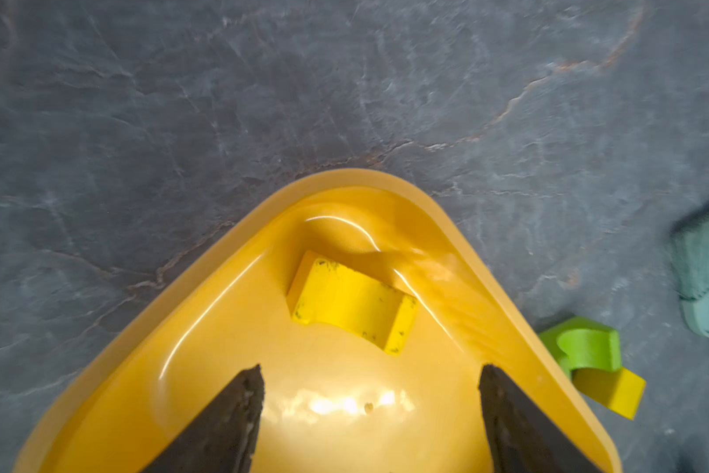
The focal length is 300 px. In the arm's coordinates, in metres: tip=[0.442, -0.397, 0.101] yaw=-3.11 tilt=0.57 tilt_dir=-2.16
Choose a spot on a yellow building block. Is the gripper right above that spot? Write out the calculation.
Yellow building block: at (616, 390)
Where the gripper would land: (328, 330)
Error right in the image ≈ 0.203 m
Error up in the image ≈ -0.064 m
Image right, in the arm's axes = (cos(yaw), sin(yaw)) = (cos(-3.11), sin(-3.11)) = (-1.000, -0.032)
Image up, in the arm's axes = (-sin(yaw), cos(yaw)) = (0.032, -1.000)
Move = error right × image right + error up × image up = 0.203 × (-1.000, -0.032) + (-0.064) × (0.032, -1.000) = (-0.205, 0.058) m
New position = tip + move = (0.442, -0.397) + (-0.205, 0.058) = (0.237, -0.339) m
Distance to move = √((-0.205)² + 0.058²) = 0.213 m
Lined up (within 0.02 m)? 0.213 ≥ 0.02, so no
